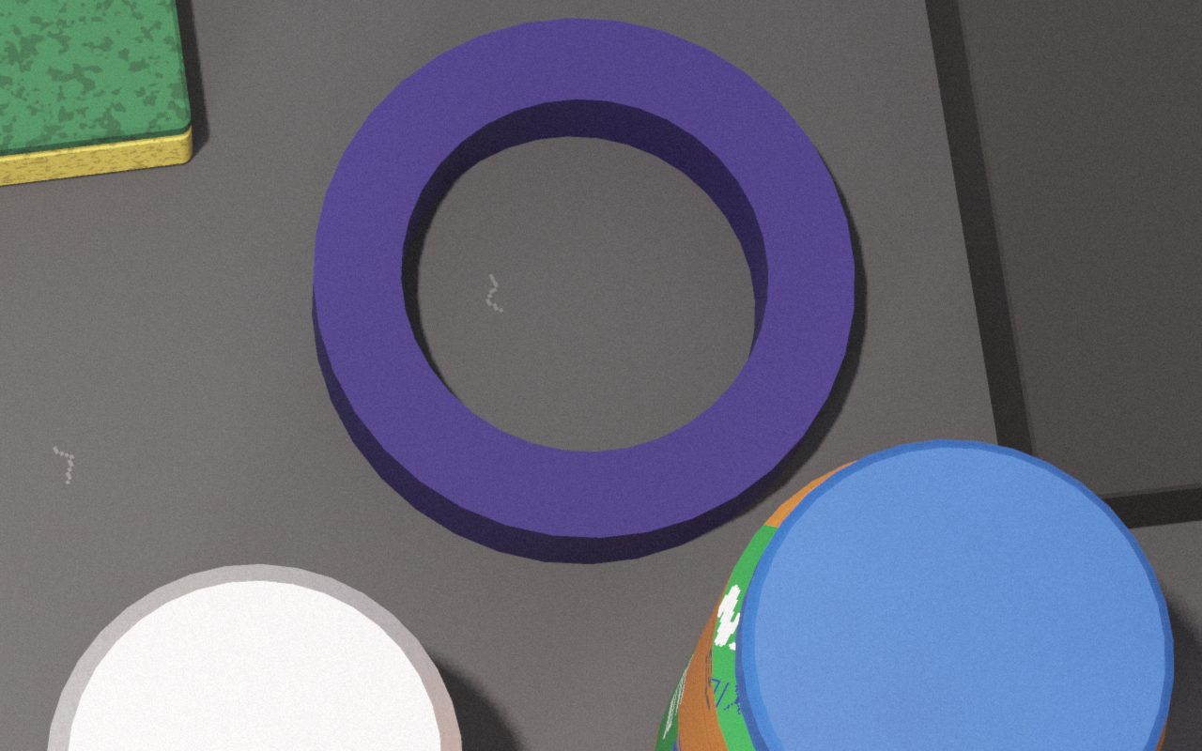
Depth reading at point column 1130, row 147? Round it.
About 85 centimeters.
what is distance of point column 698, row 621 to the camera
Round it.
About 85 centimeters.
Say how far point column 1137, row 75 is from point column 1197, row 489. Round it.
About 9 centimeters.
Does point column 1197, row 489 fall at a range of less than 170 centimeters from the camera? (yes/no)
Yes.
depth of point column 706, row 613
Round it.
About 85 centimeters.
i need the depth for point column 1137, row 75
Round it.
About 85 centimeters.
Compare the depth of point column 977, row 449 and point column 650, row 12. Which is farther?
Point column 650, row 12.
